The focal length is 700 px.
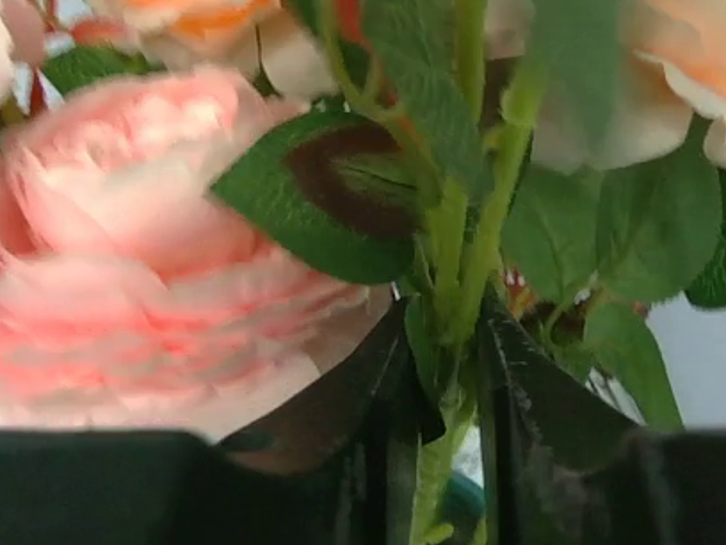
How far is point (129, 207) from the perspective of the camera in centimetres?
11.1

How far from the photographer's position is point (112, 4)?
13.4cm

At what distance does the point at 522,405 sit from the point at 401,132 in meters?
0.05

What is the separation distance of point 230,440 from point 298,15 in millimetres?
73

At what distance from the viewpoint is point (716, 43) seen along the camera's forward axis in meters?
0.10

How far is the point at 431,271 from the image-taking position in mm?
124

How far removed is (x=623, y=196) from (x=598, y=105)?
27mm

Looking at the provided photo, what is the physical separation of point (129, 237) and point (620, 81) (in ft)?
0.27

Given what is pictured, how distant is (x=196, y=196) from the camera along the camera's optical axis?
11.3 cm

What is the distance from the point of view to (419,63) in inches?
4.16

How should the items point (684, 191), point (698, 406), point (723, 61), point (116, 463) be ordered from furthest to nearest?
point (698, 406) > point (684, 191) > point (723, 61) > point (116, 463)

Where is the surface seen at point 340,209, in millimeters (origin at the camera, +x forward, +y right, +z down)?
(117, -3, -11)

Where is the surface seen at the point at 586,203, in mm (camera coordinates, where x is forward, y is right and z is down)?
(130, 43, -13)

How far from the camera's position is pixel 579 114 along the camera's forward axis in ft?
0.36

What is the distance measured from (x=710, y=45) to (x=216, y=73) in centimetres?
8.3

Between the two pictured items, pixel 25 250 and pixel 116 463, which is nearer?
pixel 116 463

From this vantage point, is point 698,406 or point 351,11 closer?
point 351,11

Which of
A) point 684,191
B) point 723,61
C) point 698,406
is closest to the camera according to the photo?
point 723,61

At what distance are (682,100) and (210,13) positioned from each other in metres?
0.09

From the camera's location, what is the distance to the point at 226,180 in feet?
0.37

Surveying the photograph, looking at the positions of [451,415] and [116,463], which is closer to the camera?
[116,463]

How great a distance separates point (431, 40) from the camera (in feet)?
0.34

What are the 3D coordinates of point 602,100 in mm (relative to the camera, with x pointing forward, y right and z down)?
(107, 38, -28)
